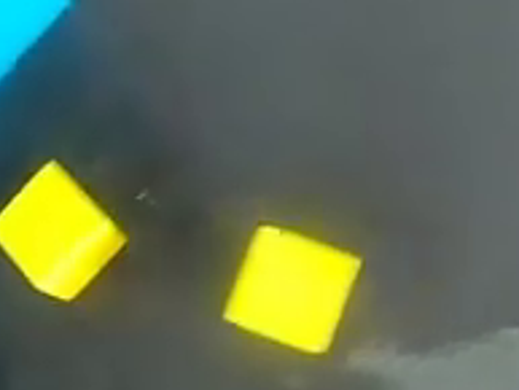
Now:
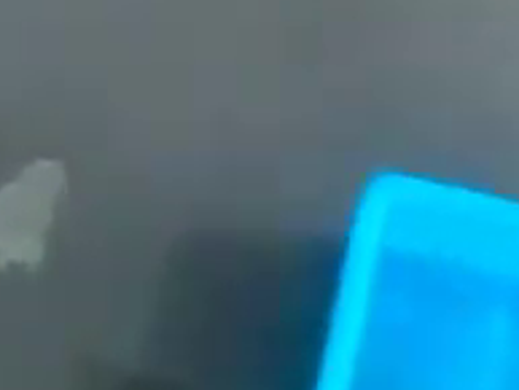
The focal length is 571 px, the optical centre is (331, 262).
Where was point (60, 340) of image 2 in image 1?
out of view
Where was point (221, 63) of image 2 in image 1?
out of view
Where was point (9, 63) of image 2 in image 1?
[501, 135]
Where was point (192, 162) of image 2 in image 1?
out of view
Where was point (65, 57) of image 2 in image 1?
out of view
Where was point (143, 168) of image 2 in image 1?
out of view
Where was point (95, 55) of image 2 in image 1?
out of view
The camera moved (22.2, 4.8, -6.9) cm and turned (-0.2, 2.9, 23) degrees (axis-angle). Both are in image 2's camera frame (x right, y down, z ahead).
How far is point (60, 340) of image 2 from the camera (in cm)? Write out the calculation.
In image 1: out of view, so can't triangulate
Estimated depth ≈ 25.6 cm
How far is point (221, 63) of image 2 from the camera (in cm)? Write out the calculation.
In image 1: out of view, so can't triangulate
Estimated depth ≈ 29.2 cm
